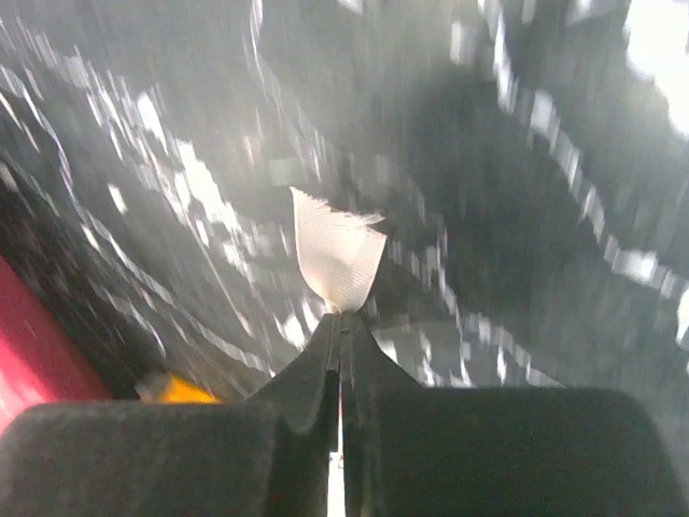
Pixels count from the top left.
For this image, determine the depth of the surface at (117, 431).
1.3 in.
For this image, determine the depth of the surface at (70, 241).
7.0 in.
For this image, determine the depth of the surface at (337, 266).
5.5 in.
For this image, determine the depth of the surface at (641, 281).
4.4 in.
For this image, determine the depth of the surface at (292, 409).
2.9 in.
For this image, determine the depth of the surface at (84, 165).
6.0 in.
